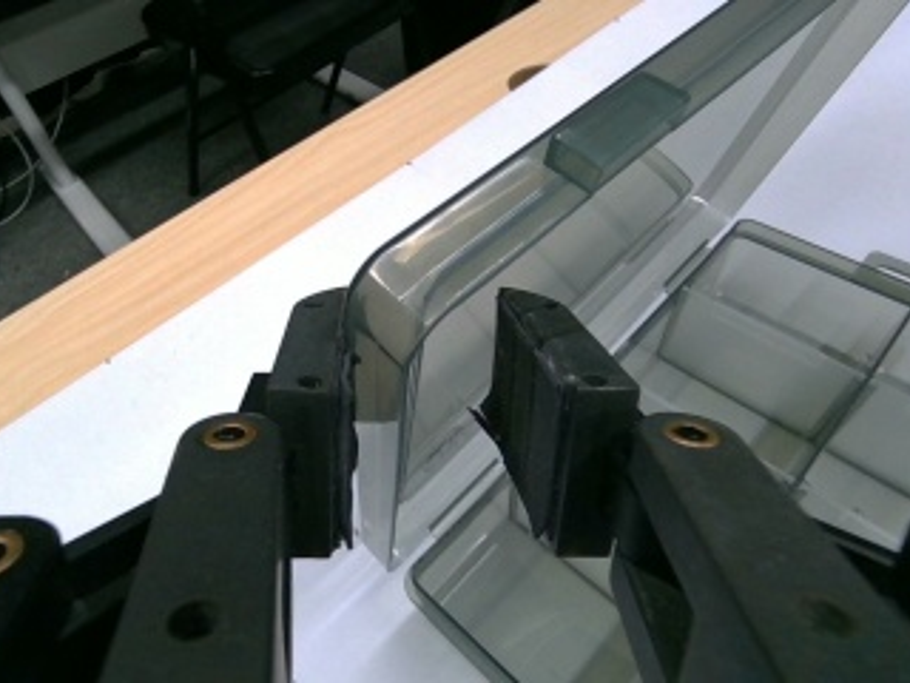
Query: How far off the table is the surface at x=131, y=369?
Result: ~0.000 m
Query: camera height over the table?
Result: ~0.220 m
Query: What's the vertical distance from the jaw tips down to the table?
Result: ~0.131 m
